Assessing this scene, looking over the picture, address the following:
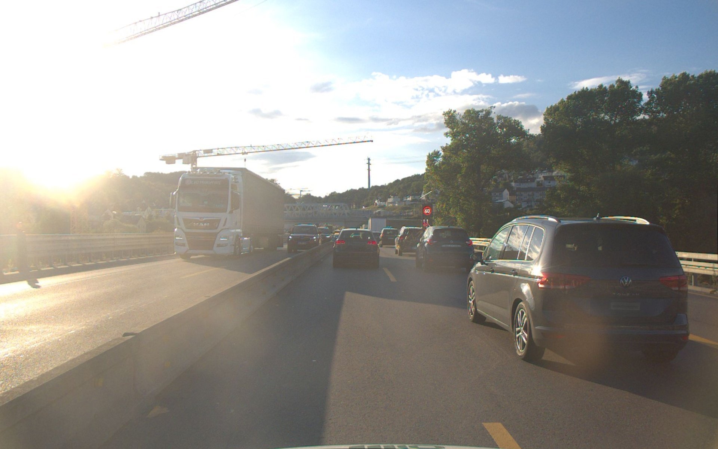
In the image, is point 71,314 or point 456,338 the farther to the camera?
point 71,314

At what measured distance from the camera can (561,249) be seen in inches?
236

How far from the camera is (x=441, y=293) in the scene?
1404 cm

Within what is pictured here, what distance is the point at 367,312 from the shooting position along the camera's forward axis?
1063 cm

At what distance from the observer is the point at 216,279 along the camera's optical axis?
54.1 feet

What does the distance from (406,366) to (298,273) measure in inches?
435

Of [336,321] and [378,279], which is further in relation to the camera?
[378,279]

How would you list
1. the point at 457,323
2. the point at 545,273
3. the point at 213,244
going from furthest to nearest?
the point at 213,244 → the point at 457,323 → the point at 545,273

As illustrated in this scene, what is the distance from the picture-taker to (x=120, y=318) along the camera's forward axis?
9.57m

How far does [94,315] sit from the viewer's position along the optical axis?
9.83 m

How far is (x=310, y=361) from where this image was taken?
6687mm

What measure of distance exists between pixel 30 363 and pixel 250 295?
3899 mm

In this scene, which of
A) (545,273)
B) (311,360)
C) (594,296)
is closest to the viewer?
(594,296)

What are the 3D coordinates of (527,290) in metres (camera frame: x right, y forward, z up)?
(1.61, 5.95, -0.66)

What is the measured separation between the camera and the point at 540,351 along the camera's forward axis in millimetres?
6444

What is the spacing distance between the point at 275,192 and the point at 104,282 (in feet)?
75.2

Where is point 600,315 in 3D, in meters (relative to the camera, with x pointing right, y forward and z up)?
(2.29, 5.87, -0.88)

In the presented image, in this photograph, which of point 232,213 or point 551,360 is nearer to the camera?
point 551,360

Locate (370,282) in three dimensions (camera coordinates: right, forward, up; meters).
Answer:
(0.15, 16.40, -1.59)

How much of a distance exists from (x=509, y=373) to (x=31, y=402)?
460 cm

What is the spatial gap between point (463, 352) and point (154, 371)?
3.72m

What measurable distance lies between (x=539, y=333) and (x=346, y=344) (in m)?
2.46

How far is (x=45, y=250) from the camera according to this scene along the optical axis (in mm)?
21206
